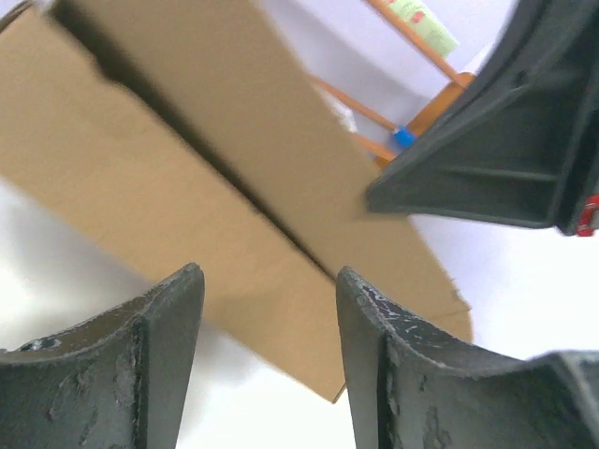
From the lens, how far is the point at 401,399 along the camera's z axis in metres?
0.063

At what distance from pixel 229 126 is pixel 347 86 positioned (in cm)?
56.3

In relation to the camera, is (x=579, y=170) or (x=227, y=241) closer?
(x=579, y=170)

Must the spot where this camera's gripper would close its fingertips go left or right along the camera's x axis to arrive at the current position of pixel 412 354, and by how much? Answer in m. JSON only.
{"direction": "right", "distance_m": 0.031}

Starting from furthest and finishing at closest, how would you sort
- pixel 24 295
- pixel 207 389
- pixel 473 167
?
pixel 207 389 > pixel 24 295 > pixel 473 167

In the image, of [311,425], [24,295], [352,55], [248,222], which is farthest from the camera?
[352,55]

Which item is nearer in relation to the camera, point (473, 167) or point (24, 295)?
point (473, 167)

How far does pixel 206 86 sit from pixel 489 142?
120 millimetres

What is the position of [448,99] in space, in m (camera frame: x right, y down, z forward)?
(0.254, -0.213, 0.698)

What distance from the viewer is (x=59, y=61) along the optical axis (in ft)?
0.490

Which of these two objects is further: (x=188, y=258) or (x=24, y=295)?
(x=24, y=295)

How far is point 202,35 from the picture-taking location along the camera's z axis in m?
0.156

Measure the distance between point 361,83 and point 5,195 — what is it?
0.558m

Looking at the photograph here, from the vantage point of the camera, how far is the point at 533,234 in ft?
2.236

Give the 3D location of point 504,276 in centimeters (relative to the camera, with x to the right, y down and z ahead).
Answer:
(35.0, 8.9, 70.1)

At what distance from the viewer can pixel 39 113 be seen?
15.0 cm

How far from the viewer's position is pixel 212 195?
0.187 metres

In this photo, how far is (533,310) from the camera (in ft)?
2.192

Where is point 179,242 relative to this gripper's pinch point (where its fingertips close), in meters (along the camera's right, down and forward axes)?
(-0.044, -0.010, 0.036)

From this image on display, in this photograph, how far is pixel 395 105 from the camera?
0.763 m

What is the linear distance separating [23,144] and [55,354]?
11.7cm

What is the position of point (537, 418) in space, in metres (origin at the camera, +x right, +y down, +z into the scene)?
(0.021, 0.017, 0.036)

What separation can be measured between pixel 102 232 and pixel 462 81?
0.624 meters

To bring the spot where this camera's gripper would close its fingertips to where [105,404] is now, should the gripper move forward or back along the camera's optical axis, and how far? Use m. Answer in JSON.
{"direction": "back", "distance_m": 0.084}

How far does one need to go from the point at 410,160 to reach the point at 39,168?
153 mm

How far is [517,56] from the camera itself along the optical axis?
158 millimetres

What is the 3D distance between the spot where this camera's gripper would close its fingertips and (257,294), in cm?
6.4
